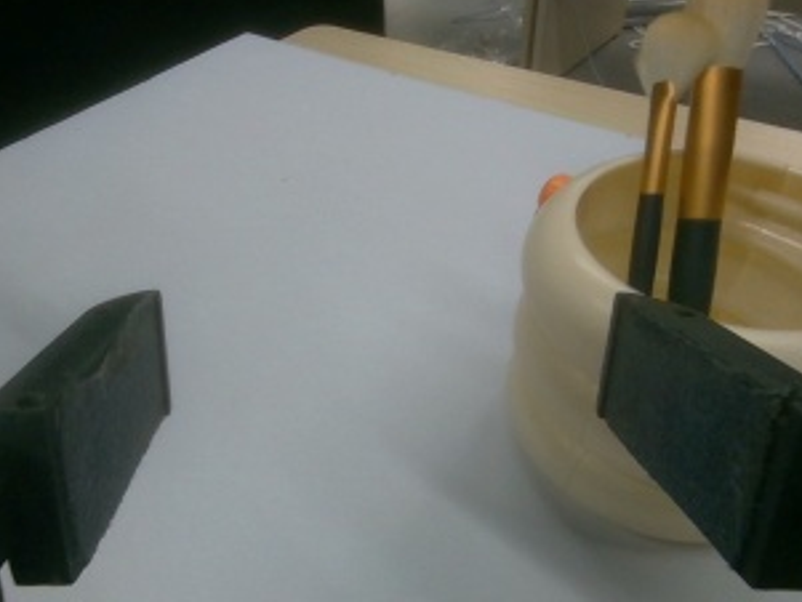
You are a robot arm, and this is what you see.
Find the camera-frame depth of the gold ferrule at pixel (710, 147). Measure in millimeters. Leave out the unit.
175

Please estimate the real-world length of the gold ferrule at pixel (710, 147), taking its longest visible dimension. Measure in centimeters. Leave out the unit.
4.4

